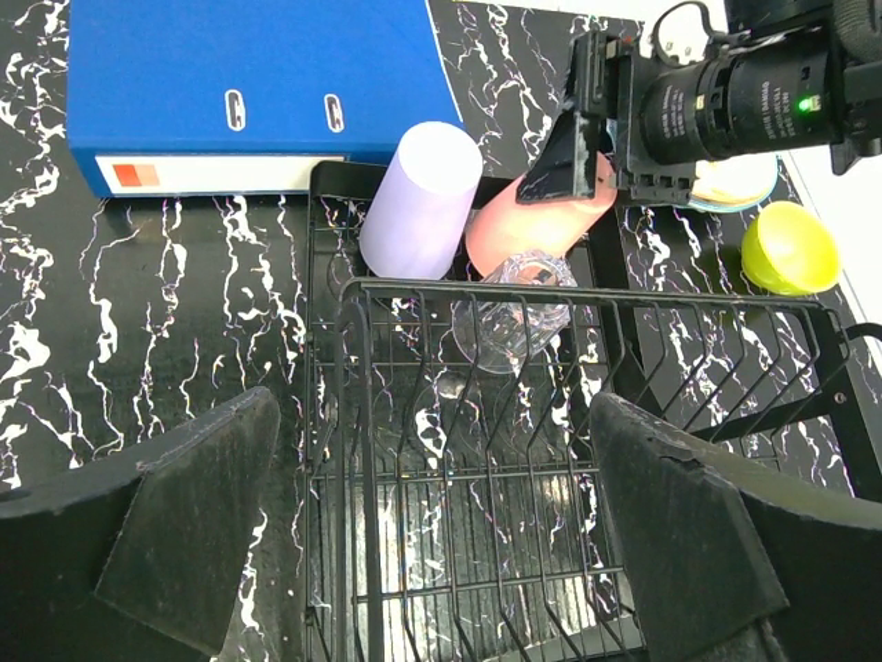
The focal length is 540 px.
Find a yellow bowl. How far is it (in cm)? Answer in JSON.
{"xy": [788, 251], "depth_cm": 62.0}
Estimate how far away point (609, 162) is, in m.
0.376
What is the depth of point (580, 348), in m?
0.535
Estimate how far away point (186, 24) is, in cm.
45.3
